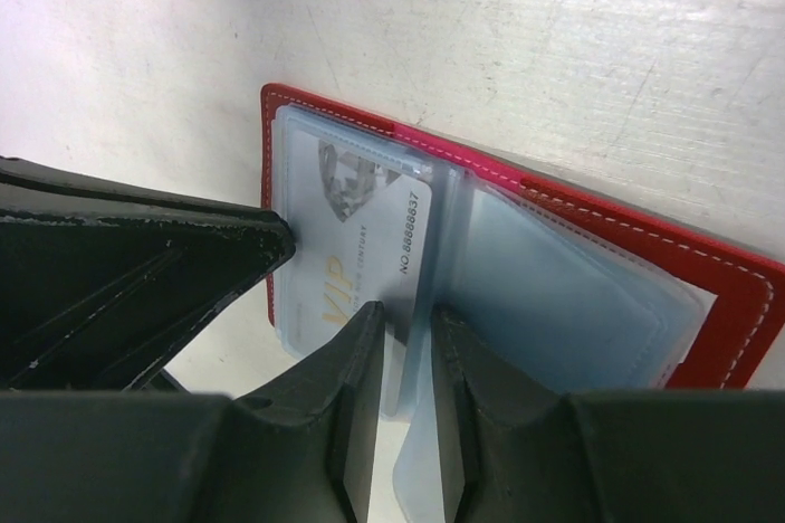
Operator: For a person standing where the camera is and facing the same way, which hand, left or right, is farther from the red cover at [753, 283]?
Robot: left
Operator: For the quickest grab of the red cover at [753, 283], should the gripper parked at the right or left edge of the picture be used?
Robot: right
